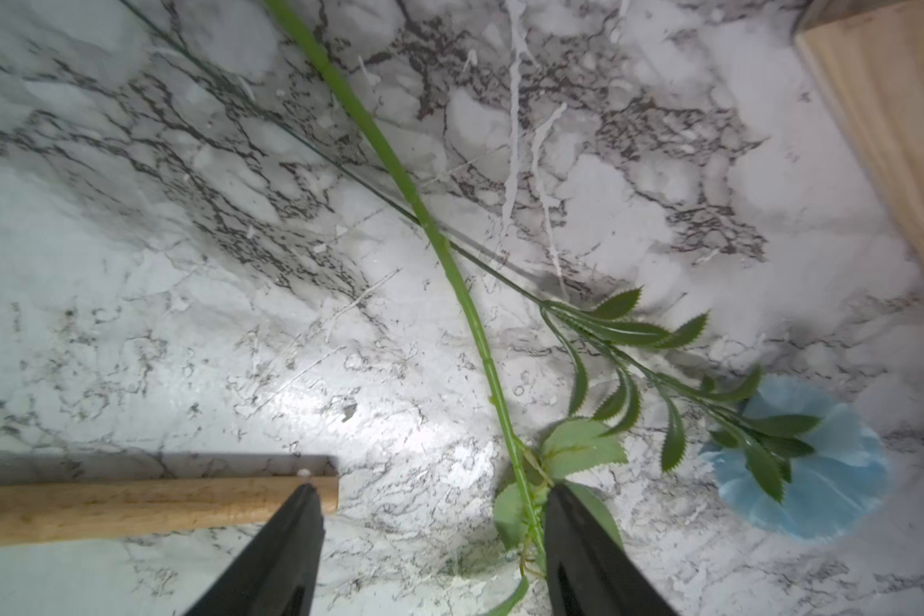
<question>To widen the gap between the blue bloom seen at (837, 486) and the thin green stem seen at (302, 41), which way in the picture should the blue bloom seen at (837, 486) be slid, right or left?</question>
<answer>Right.</answer>
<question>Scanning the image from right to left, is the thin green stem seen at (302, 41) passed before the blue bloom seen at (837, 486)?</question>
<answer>No.</answer>
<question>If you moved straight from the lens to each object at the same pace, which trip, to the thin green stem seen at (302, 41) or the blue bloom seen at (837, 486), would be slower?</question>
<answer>The blue bloom.</answer>
